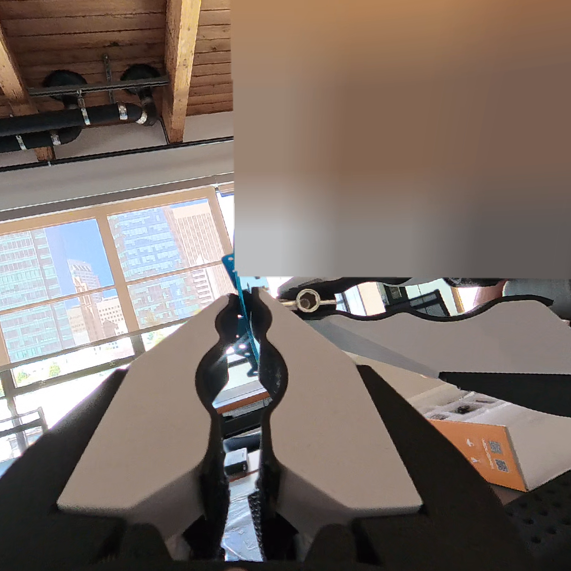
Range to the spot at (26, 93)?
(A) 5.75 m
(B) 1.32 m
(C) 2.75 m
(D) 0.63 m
(C) 2.75 m
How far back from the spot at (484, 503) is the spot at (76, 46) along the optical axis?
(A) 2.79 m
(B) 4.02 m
(A) 2.79 m
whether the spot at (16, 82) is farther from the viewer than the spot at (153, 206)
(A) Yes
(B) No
(B) No
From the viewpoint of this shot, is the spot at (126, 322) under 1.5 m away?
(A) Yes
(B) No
(B) No
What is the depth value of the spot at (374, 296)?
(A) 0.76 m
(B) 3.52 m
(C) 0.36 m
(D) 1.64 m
(B) 3.52 m
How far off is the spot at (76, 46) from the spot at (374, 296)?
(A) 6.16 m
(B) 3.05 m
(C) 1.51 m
(B) 3.05 m
